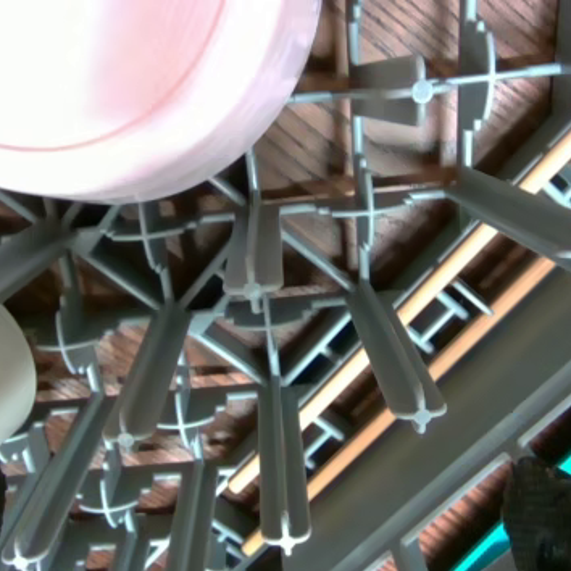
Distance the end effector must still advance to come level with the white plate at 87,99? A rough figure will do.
37 millimeters
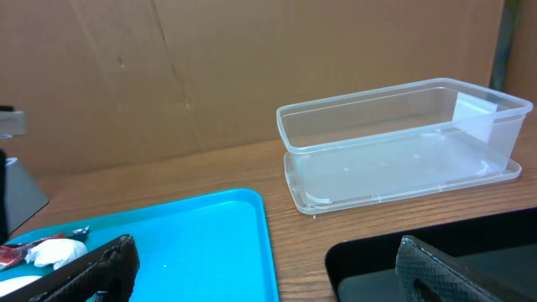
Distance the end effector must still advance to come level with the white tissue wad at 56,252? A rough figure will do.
191 millimeters
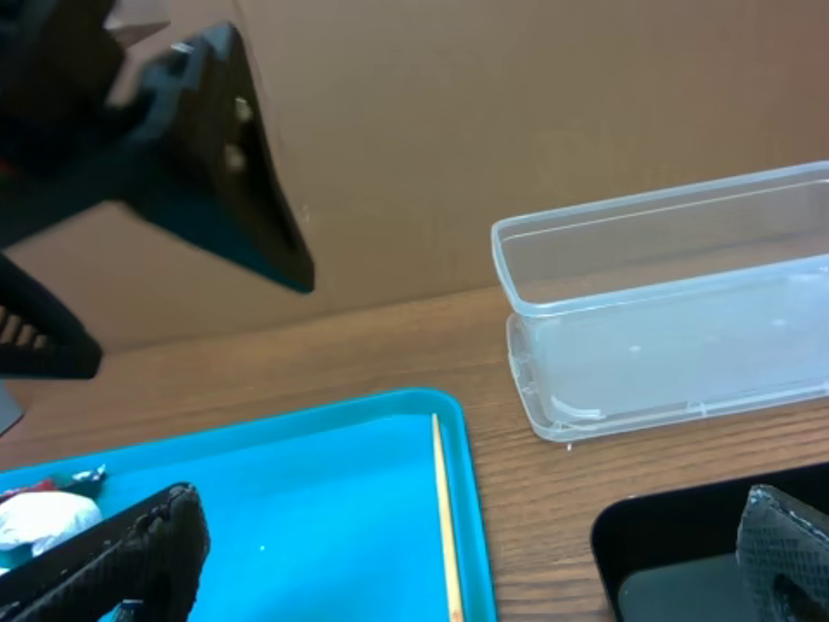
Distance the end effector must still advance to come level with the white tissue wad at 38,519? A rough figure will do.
191 millimeters
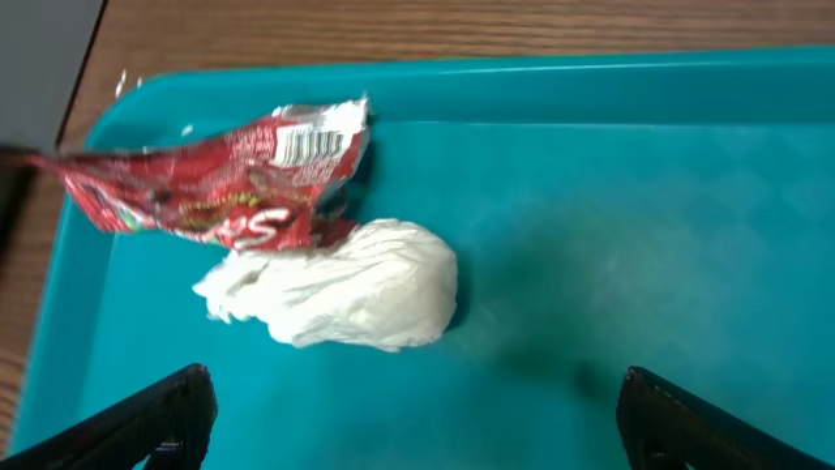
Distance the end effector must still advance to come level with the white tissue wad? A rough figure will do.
24 millimeters
